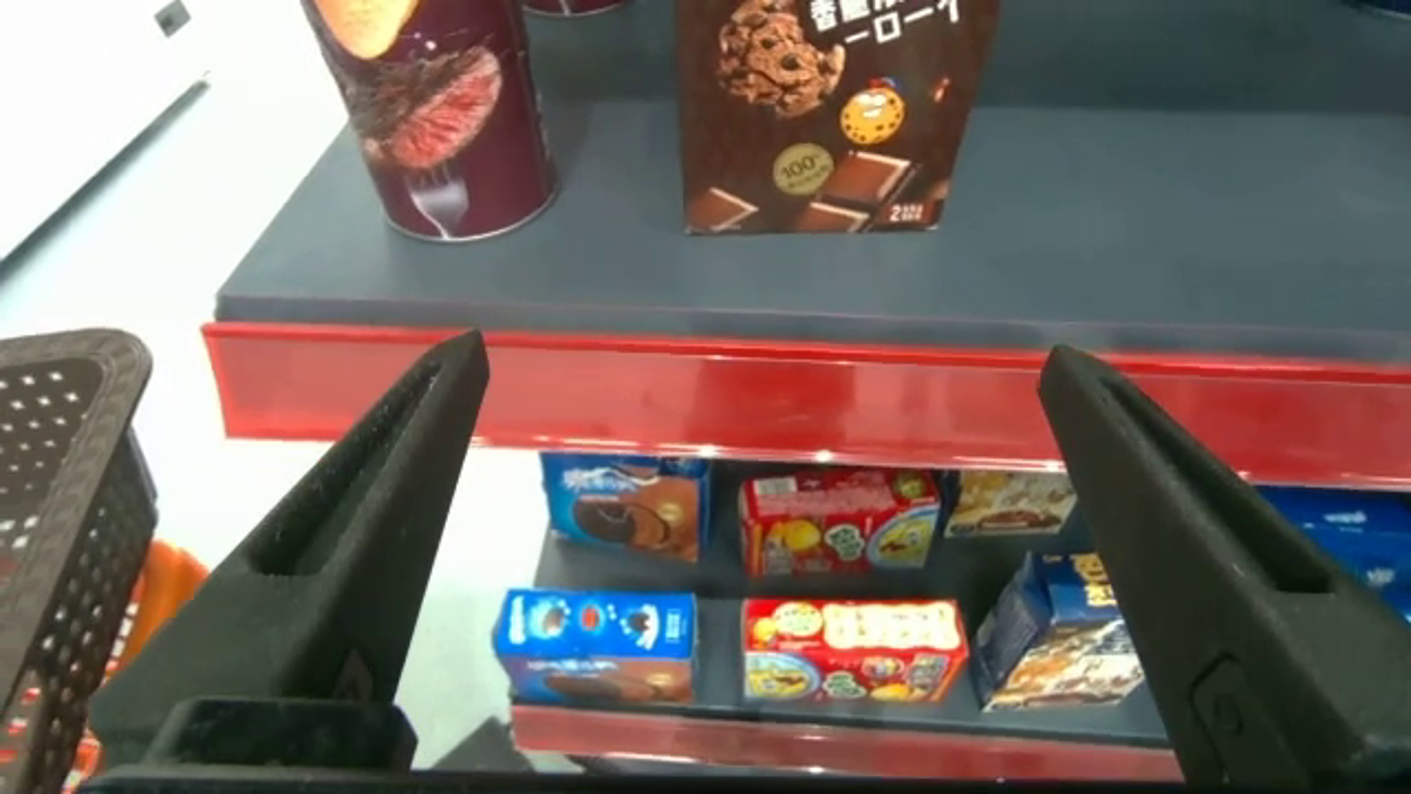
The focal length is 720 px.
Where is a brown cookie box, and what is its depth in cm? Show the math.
Pixel: (821, 111)
Endpoints: (680, 117), (966, 117)
Apparent span = 966 - 680 = 286 px
Actual span ≈ 8.5 cm
Depth = focal length · actual span / apparent span = 720 · 8.5 / 286 = 21.4 cm
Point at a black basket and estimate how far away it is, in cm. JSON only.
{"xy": [65, 530], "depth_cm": 25.4}
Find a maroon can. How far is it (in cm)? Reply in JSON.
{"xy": [442, 111], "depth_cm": 21.4}
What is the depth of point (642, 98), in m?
0.304
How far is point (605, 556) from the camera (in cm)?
58.5
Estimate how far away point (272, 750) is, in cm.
6.0
